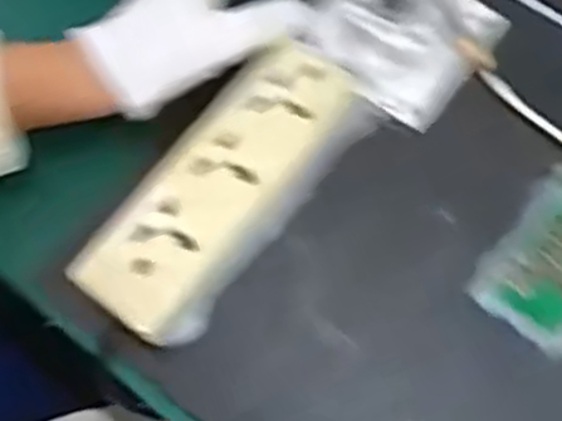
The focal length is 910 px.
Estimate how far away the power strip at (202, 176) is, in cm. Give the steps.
Edges: (334, 63), (118, 320)
Actual span ≈ 17.2 cm
Span in pixels = √((334 − 118)² + (320 − 63)²) = 336 px
Depth = focal length × actual span / span in pixels = 910 × 17.2 / 336 = 46.6 cm
